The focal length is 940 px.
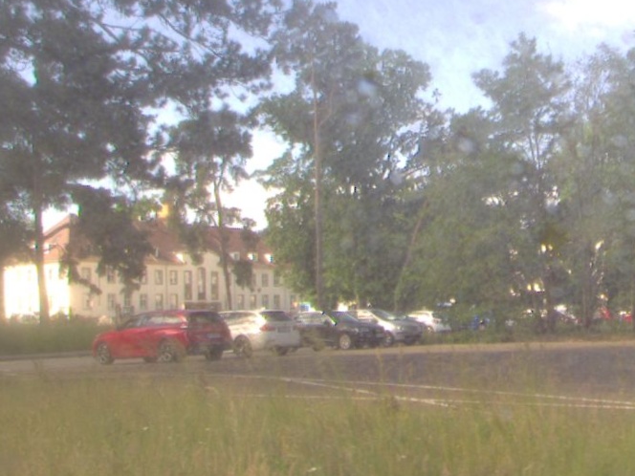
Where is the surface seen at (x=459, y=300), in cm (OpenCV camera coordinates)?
(558, 231, 3637)

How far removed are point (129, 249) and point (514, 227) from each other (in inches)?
870

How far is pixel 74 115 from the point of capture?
2029cm

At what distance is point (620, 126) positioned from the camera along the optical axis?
3007 centimetres

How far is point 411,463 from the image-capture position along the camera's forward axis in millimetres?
4877

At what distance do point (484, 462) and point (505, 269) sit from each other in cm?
2861

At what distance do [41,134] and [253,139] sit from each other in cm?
517

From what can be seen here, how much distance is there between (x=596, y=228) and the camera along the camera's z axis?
90.8 feet

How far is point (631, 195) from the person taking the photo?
28097 millimetres

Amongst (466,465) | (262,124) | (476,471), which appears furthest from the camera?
(262,124)

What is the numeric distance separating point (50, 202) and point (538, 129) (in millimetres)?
27147

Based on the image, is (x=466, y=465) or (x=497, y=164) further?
(x=497, y=164)

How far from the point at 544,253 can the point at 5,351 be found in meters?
19.8

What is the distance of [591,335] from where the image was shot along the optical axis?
31.4 metres

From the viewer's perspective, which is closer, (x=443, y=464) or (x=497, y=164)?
(x=443, y=464)

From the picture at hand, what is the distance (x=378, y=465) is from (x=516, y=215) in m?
30.3

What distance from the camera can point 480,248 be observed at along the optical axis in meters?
32.7

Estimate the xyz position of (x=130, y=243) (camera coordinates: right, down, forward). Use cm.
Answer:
(-853, 32, 4637)

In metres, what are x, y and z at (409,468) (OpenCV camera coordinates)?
(0.52, 1.25, 5.20)

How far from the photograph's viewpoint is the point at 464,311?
33739mm

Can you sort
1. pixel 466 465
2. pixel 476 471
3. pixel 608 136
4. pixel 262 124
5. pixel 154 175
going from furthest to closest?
1. pixel 608 136
2. pixel 154 175
3. pixel 262 124
4. pixel 476 471
5. pixel 466 465

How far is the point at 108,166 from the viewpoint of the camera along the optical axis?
2167cm

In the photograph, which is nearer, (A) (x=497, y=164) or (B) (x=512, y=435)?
(B) (x=512, y=435)
